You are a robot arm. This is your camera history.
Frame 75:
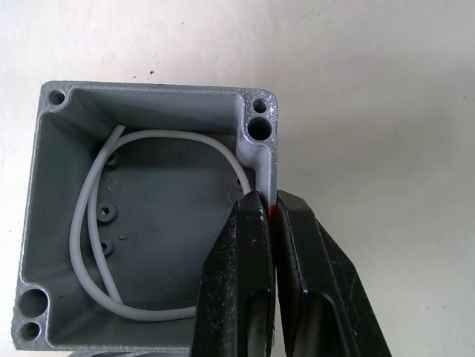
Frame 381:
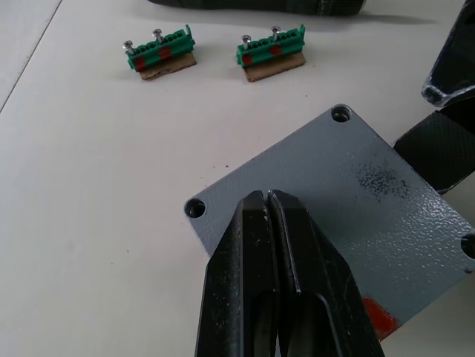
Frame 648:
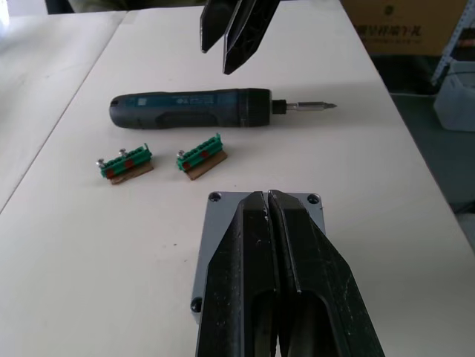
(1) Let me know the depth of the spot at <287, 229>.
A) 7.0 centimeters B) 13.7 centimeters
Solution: A) 7.0 centimeters
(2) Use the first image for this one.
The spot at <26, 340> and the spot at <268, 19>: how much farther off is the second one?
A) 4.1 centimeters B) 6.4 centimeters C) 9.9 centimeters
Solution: B) 6.4 centimeters
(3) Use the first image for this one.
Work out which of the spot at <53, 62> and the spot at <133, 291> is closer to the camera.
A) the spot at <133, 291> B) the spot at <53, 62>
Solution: A) the spot at <133, 291>
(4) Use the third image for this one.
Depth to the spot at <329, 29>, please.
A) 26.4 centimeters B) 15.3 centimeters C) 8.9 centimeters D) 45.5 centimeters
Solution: D) 45.5 centimeters
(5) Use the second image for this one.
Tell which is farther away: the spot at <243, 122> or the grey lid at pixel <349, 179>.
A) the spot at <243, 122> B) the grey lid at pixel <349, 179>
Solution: A) the spot at <243, 122>
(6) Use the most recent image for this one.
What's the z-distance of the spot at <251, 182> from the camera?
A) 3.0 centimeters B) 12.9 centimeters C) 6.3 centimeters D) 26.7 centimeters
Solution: D) 26.7 centimeters
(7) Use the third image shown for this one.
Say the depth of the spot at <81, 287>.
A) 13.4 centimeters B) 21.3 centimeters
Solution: B) 21.3 centimeters
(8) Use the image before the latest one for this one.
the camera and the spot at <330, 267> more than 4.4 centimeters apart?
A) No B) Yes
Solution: B) Yes
